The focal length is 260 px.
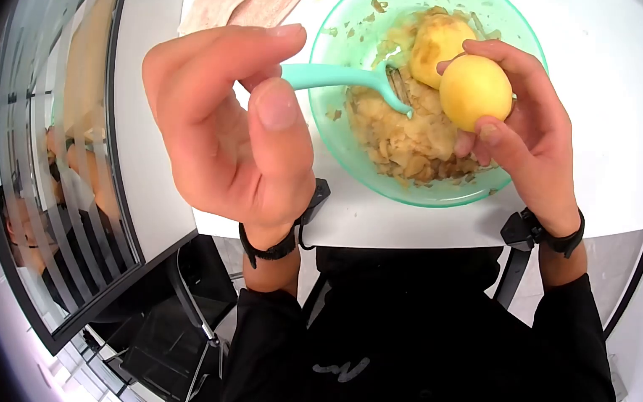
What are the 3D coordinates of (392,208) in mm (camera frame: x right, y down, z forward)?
(88, 10, 312)

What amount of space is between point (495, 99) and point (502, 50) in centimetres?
3.4

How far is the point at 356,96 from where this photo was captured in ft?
0.878

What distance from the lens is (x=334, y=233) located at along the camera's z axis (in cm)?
34.7

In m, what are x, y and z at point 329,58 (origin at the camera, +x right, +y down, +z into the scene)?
(0.004, -0.133, 0.216)

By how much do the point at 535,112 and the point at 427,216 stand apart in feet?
0.643

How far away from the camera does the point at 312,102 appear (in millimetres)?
223

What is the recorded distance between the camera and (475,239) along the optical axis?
299mm

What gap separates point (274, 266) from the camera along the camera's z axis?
318 mm

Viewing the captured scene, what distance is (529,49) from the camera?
0.495 ft

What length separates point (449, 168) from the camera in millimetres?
231

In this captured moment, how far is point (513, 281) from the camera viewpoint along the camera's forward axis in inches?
15.10

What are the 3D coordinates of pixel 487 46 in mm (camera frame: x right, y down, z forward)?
(96, -93, 110)

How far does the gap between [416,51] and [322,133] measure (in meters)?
0.122

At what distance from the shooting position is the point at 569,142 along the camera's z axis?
113 millimetres
